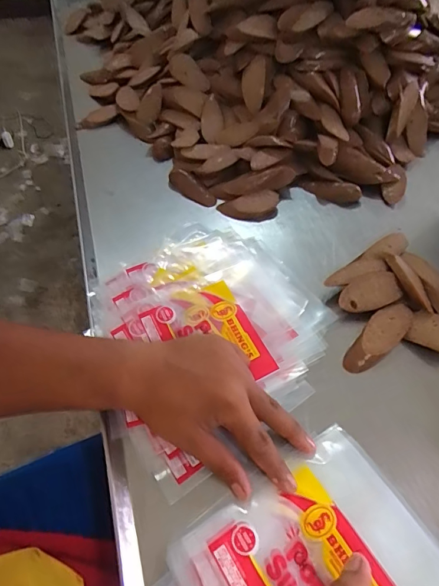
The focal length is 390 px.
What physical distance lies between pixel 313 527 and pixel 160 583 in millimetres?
134

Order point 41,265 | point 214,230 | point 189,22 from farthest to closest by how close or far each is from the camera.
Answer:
point 41,265 > point 189,22 > point 214,230

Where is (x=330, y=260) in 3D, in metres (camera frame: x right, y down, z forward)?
(0.150, -0.044, 0.533)

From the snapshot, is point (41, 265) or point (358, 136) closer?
point (358, 136)

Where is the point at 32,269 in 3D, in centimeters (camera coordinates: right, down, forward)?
(-74.0, -9.4, 155.2)

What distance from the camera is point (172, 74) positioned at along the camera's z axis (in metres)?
0.700

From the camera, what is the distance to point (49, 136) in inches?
74.42

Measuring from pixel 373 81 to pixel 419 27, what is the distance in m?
0.109

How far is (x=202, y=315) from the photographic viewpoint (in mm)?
452

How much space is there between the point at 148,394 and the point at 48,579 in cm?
20.2

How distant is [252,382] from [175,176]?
374 millimetres

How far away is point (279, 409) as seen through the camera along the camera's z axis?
37.1 centimetres

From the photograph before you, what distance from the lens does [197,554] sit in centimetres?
32.4

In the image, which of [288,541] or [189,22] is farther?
[189,22]

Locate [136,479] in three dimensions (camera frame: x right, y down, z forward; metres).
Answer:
(-0.076, 0.170, 0.359)

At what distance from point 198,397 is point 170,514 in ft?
0.348

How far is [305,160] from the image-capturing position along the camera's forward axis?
60.6 centimetres

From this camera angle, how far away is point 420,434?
0.396 meters

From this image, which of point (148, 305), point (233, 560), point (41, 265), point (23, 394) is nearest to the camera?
point (233, 560)

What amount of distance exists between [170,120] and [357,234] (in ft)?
1.189

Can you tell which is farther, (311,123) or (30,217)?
(30,217)

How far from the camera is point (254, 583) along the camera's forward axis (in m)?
0.313

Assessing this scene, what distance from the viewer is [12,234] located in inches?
63.60
